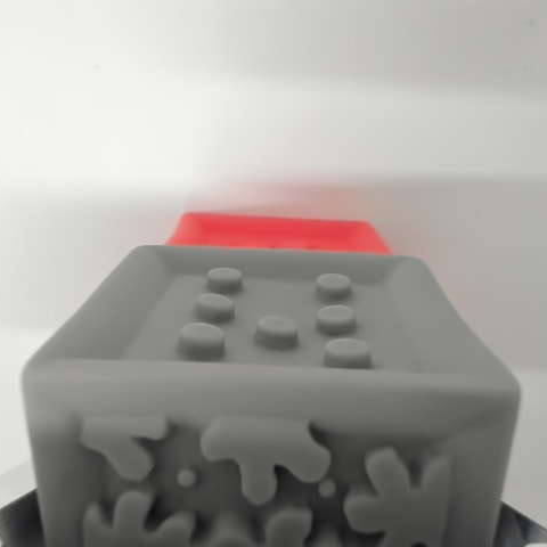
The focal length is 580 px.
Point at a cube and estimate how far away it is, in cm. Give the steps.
Pixel: (248, 398)
Opposite edges: (25, 396), (517, 396)
Apparent size = 517 - 25 = 492 px
Actual size: about 5.8 cm
Distance from the camera = focal length * actual size / apparent size = 580 * 5.8 / 492 = 6.8 cm
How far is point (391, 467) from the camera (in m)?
0.070
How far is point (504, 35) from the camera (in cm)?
15.1
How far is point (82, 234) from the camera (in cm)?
16.9
